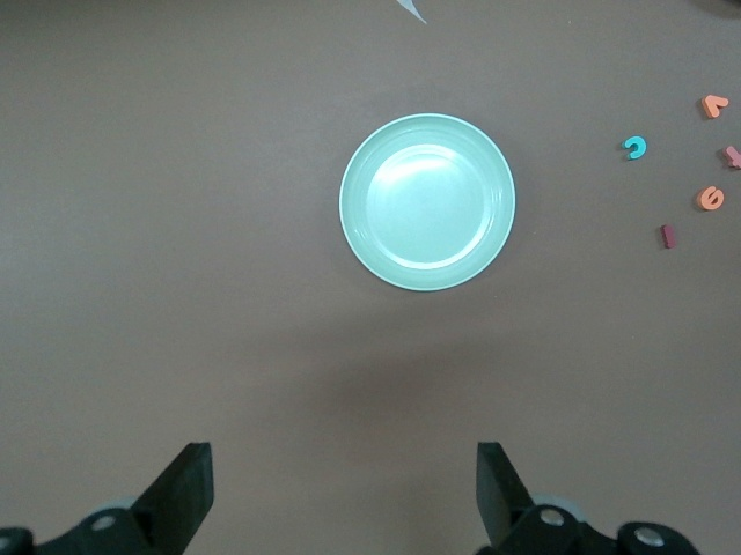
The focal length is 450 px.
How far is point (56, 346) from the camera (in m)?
0.566
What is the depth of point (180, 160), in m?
0.528
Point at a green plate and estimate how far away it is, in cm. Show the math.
Position in the image: (428, 185)
Edges: (427, 113), (427, 290)
Apparent size = 290 - 113 = 177 px
True size: about 19.8 cm
Distance = focal length * true size / apparent size = 450 * 19.8 / 177 = 50.3 cm
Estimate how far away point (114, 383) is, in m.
0.571
